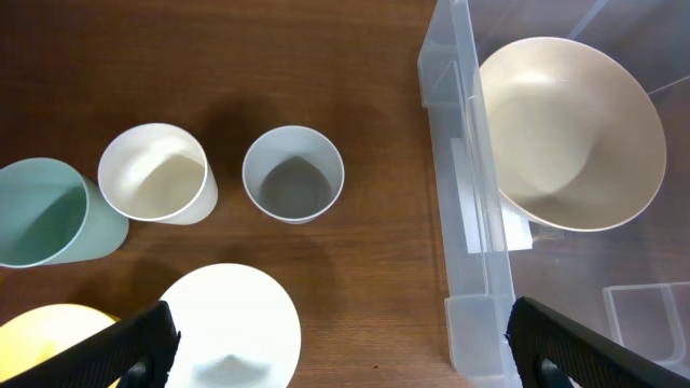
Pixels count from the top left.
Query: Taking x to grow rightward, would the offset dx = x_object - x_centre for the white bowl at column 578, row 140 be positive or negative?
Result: Positive
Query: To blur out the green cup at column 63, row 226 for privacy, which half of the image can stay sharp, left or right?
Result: Right
